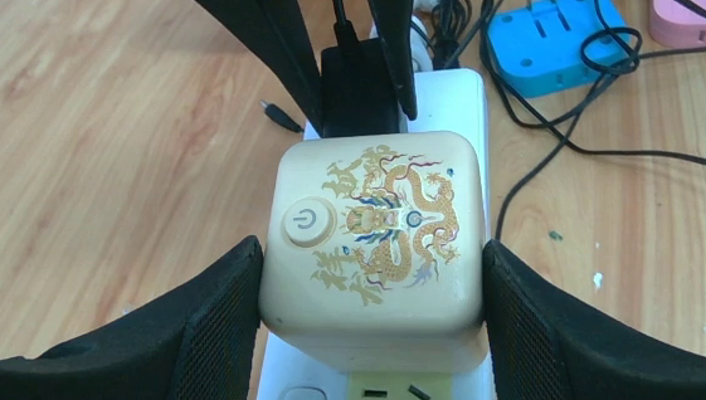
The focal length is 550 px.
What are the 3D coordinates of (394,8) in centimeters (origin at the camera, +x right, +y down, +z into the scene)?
(1.1, -5.3, 14.8)

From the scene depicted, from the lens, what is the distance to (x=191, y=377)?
0.08 metres

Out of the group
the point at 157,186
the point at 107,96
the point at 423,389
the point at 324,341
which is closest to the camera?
the point at 324,341

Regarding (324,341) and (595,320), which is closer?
(595,320)

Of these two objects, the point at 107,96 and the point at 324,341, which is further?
the point at 107,96

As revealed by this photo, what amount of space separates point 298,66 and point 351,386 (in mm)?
103

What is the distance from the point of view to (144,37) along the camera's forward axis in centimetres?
41.0

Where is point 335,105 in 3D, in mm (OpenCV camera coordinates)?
(-6, -32, 181)

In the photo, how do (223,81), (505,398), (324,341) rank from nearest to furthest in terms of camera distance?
(505,398), (324,341), (223,81)

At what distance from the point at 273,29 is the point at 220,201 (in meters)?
0.16

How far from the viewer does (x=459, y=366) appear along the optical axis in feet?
0.50

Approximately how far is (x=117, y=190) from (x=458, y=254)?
0.843 ft

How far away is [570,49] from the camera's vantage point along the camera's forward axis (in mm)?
261

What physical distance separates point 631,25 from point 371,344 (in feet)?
0.78

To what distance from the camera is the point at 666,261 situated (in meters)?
0.21

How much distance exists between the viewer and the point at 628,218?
223 millimetres

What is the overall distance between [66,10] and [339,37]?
1.280ft

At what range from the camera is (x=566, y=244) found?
0.739 ft

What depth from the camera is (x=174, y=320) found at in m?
0.09

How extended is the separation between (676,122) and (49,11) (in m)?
0.49

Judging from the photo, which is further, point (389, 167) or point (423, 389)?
point (423, 389)

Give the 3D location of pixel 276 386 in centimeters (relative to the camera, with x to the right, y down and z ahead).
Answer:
(-2.6, 6.3, 18.7)

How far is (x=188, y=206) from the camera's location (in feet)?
0.99
